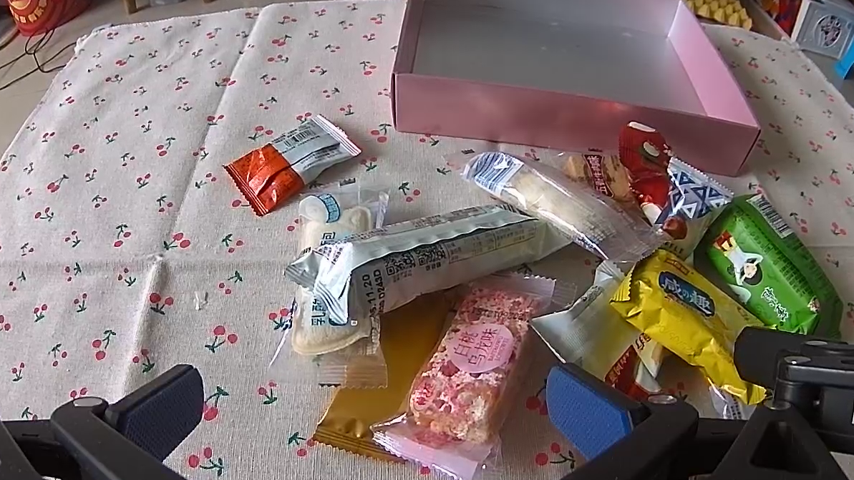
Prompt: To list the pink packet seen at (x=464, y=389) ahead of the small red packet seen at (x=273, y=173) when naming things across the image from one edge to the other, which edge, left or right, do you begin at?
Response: right

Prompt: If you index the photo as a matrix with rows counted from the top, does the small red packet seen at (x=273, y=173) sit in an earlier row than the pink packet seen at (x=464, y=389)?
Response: yes

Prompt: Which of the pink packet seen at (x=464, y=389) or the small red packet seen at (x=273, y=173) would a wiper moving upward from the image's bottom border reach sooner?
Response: the pink packet

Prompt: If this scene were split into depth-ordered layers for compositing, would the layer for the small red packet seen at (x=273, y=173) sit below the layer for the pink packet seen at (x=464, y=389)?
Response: yes

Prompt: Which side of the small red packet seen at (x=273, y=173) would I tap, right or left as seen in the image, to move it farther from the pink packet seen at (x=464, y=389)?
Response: right

